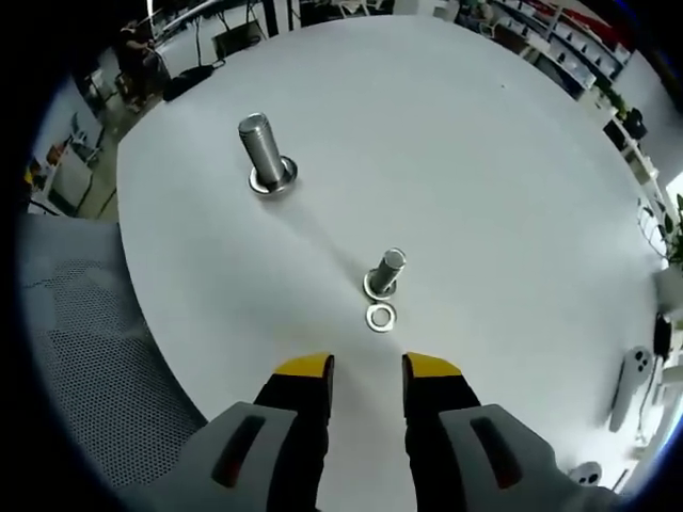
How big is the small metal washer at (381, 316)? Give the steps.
Real span ≈ 1.8 cm
Edges: (381, 303), (381, 332)
Span in the image = 332 - 303 = 29 px
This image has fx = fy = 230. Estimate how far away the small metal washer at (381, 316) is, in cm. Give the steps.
Distance = focal length × real span / span in the image = 230 × 1.8 / 29 = 14.3 cm
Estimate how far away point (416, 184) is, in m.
0.17
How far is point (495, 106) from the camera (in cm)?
23.4
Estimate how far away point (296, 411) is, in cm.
6.1
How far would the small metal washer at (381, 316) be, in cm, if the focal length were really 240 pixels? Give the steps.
Distance = focal length × real span / span in the image = 240 × 1.8 / 29 = 14.9 cm
